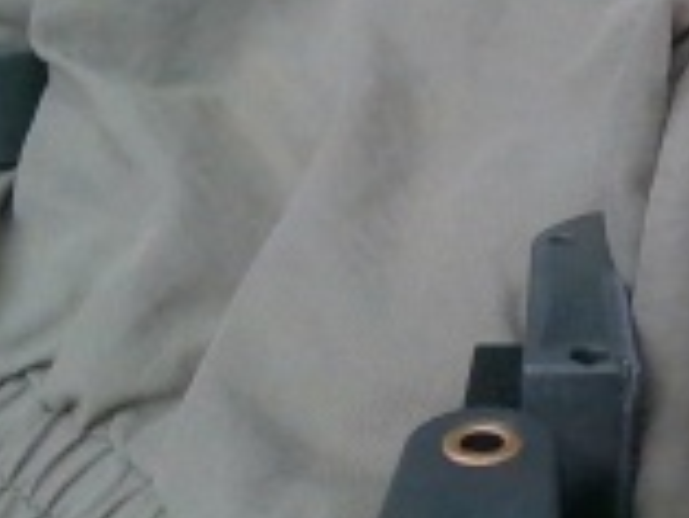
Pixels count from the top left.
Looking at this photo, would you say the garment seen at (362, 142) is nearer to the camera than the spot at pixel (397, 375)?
no
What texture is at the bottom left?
gathered, ribbed folds
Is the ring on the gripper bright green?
No, the ring is a brassy gold colour.
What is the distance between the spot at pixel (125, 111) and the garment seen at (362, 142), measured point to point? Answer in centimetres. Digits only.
6.0
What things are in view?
grey fabric, dark gripper parts
